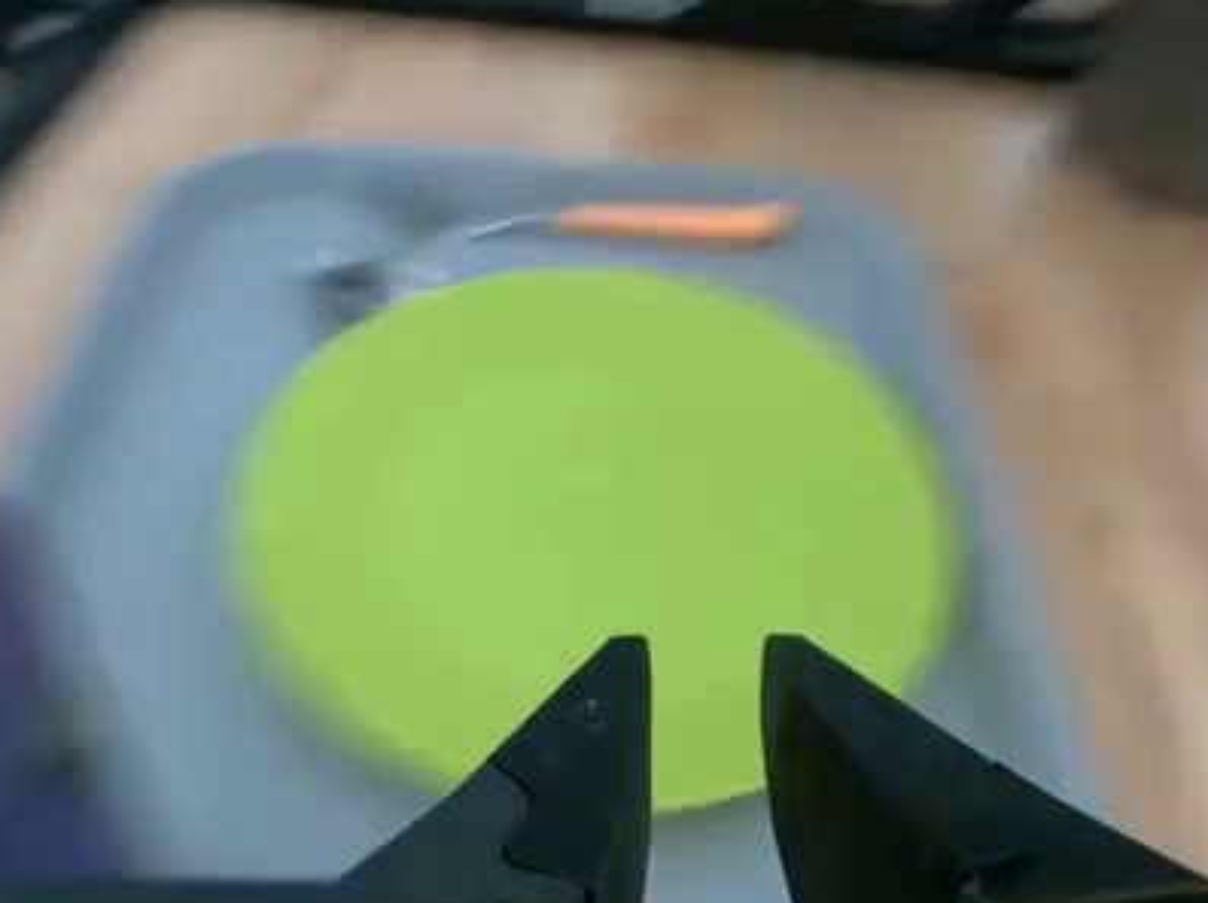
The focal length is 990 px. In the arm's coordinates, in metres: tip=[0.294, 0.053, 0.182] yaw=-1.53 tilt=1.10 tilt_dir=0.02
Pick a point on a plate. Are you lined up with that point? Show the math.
Plate: at (594, 518)
Spot straight below the gripper: below the image
Gap right in the image ≈ -0.011 m
Gap up in the image ≈ 0.182 m
Image right, in the arm's axes = (cos(yaw), sin(yaw)) = (cos(-1.53), sin(-1.53)) = (0.041, -0.999)
Image up, in the arm's axes = (-sin(yaw), cos(yaw)) = (0.999, 0.041)
Move = gap right · image right + gap up · image up = -0.011 · (0.041, -0.999) + 0.182 · (0.999, 0.041) = (0.181, 0.018) m
New position = tip + move = (0.294, 0.053) + (0.181, 0.018) = (0.475, 0.071) m
Length of the move = √(0.181² + 0.018²) = 0.182 m
Lined up (within 0.02 m)? 0.182 ≥ 0.02, so no
